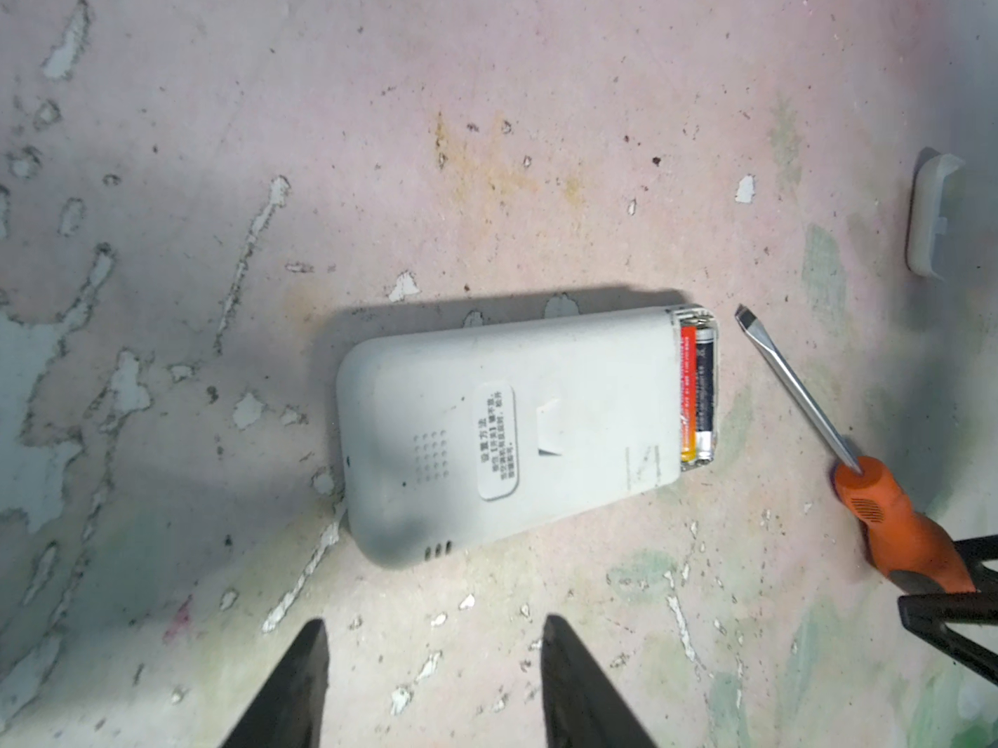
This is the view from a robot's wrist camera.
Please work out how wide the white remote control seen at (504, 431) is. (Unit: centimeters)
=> Around 5.3 cm, I'd say.
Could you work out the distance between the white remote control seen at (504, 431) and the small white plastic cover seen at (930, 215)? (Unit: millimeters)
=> The distance is about 267 mm.
